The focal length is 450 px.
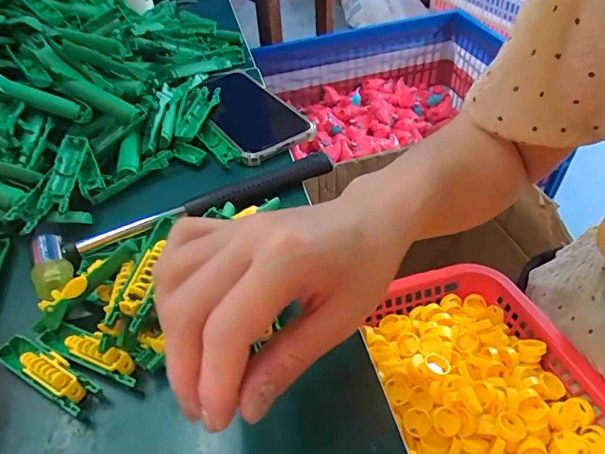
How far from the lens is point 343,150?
1.142 metres

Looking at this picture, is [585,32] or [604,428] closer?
[585,32]

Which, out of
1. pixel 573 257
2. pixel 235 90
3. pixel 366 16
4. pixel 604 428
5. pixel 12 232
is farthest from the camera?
pixel 366 16

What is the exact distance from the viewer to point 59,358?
274 mm

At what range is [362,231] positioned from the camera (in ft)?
0.665

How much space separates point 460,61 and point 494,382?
1.331m

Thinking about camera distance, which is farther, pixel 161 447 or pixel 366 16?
pixel 366 16

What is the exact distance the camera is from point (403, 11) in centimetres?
225.8

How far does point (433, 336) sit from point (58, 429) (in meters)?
0.269

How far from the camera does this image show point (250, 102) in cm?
47.4

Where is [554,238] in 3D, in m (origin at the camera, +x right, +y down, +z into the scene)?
(0.399, 0.018, 0.706)

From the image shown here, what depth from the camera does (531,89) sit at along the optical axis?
26.7 cm

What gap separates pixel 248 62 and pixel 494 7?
69.03 inches

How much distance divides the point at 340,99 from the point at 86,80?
3.453ft

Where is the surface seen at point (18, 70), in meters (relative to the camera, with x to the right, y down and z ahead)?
(-0.248, -0.137, 0.403)

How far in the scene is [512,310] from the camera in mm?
378

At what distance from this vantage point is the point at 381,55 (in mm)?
1360

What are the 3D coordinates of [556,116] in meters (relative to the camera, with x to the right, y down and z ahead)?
(0.158, -0.069, 0.277)

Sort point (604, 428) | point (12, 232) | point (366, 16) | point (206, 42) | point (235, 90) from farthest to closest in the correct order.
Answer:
point (366, 16)
point (206, 42)
point (235, 90)
point (12, 232)
point (604, 428)

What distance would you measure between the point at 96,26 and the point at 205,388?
39.2 centimetres

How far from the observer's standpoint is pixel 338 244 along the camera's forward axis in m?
0.188

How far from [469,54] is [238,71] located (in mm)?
1152

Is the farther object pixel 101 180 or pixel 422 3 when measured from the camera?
pixel 422 3
